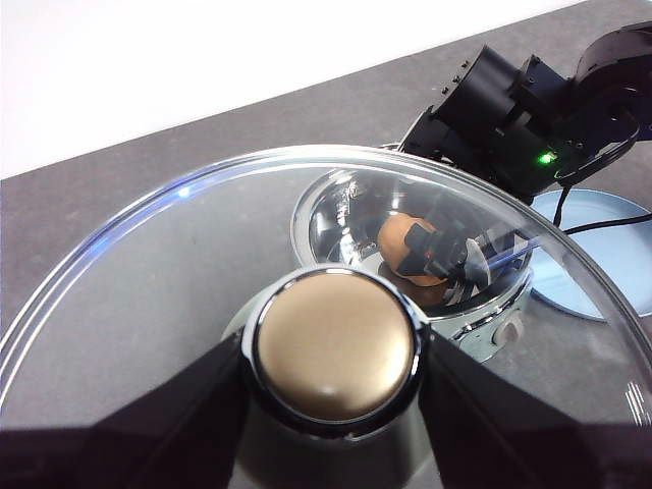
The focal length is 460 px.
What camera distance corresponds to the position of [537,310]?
0.532 m

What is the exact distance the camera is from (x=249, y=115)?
0.846 metres

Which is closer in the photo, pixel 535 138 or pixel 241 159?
pixel 241 159

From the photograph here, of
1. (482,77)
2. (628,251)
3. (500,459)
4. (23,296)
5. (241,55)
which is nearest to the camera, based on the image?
(500,459)

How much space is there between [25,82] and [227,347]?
0.778m

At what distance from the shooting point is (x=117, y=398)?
1.683 ft

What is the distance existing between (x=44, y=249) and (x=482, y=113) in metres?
0.628

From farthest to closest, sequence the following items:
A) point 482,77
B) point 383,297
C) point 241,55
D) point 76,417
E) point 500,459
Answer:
point 241,55
point 76,417
point 482,77
point 383,297
point 500,459

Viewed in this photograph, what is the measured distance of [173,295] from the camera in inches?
19.80

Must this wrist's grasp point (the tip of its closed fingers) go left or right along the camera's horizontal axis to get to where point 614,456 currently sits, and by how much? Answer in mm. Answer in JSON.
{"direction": "right", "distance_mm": 32}

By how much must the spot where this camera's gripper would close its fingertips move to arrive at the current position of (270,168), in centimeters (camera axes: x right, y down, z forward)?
(-2.6, -5.9, 6.1)

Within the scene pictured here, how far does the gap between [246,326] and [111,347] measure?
1.511 ft

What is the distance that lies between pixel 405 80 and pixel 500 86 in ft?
1.924

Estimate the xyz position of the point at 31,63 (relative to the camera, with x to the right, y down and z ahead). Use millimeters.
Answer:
(-447, -268, 684)

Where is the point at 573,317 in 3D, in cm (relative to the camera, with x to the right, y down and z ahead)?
(26.9, 8.1, 52.2)

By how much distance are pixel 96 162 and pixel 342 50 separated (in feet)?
1.606

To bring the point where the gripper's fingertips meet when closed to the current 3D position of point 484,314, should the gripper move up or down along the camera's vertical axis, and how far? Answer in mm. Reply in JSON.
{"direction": "down", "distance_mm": 32}

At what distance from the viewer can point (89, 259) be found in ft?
0.538

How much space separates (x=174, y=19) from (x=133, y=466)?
79.9 centimetres

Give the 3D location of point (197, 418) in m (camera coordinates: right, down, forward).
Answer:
(-0.025, 0.032, 0.087)

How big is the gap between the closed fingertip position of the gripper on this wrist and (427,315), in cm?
25.3

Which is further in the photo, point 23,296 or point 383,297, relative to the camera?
point 23,296

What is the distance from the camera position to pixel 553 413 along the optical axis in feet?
0.271

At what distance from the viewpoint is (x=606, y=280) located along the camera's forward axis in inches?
6.25

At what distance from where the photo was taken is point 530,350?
1.640 feet

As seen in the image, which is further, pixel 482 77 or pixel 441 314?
pixel 441 314

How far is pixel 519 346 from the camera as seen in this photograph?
19.86 inches
